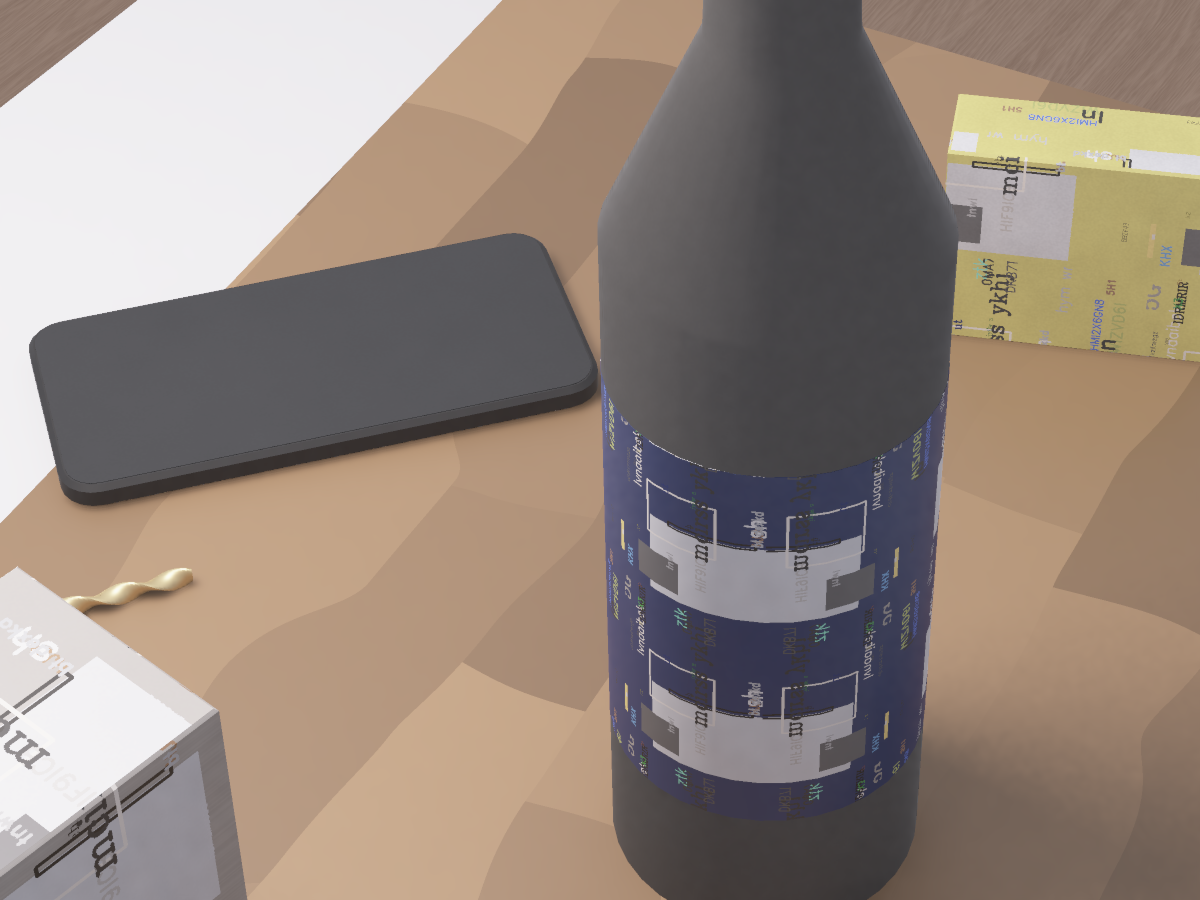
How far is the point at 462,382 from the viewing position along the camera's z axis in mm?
905

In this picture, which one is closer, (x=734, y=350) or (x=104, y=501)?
(x=734, y=350)

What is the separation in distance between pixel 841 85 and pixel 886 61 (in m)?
0.41

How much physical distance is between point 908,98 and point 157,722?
0.43 metres

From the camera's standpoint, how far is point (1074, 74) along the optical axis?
2.27 metres

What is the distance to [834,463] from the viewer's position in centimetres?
66.7

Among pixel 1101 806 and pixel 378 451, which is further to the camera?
pixel 378 451

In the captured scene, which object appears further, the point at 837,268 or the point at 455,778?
the point at 455,778

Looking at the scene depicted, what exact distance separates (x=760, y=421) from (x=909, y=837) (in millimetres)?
167

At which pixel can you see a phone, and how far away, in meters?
(308, 368), 0.911 meters

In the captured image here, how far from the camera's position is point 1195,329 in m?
0.91

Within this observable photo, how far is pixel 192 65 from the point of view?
1.03 meters

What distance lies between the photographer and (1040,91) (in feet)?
3.33

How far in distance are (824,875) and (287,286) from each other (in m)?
0.27

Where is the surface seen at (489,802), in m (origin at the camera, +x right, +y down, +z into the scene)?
(-0.028, 0.089, 0.801)

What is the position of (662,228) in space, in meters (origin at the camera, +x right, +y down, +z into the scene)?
(0.013, -0.045, 0.646)

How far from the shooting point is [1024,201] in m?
0.89

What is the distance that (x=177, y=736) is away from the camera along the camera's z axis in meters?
0.66
